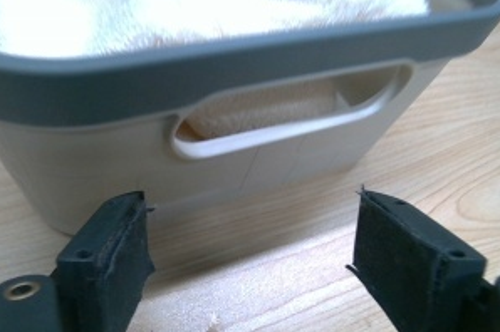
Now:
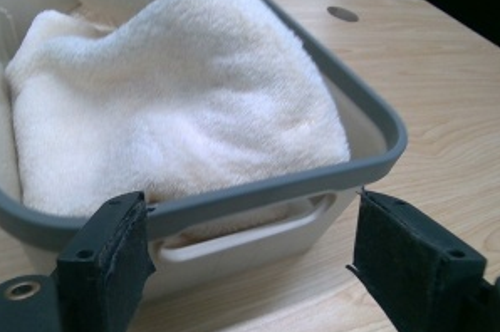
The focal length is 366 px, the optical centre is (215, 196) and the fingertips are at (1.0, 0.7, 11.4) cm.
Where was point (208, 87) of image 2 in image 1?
out of view
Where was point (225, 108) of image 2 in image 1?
out of view
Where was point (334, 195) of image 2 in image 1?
[409, 69]
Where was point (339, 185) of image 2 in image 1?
[418, 52]
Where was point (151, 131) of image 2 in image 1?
out of view
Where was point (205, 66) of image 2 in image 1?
out of view
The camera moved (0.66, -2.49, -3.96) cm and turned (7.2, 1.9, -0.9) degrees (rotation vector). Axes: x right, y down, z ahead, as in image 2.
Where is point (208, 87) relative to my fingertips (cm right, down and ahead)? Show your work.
In image 1: out of view, so can't triangulate
Depth ≈ 17.6 cm
Right of the camera = (x − centre x) × depth ÷ focal length = (208 − 215) × 17.6 ÷ 366 = -0.3 cm
Down from the camera = (y − centre y) × depth ÷ focal length = (87 − 196) × 17.6 ÷ 366 = -5.2 cm
Offset = (right, down, depth) − fingertips = (-0.3, -5.2, 17.6) − (1.0, 0.7, 11.4) = (-1.3, -5.9, 6.2) cm
Would closing now pinch that exact spot? no
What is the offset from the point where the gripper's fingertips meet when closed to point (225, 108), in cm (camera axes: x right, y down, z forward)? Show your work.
In image 1: out of view, so can't triangulate
Depth ≈ 16.6 cm
Right of the camera = (x − centre x) × depth ÷ focal length = (225 − 215) × 16.6 ÷ 366 = 0.5 cm
Down from the camera = (y − centre y) × depth ÷ focal length = (108 − 196) × 16.6 ÷ 366 = -4.0 cm
Offset = (right, down, depth) − fingertips = (0.5, -4.0, 16.6) − (1.0, 0.7, 11.4) = (-0.5, -4.7, 5.2) cm
Would closing now pinch that exact spot? no
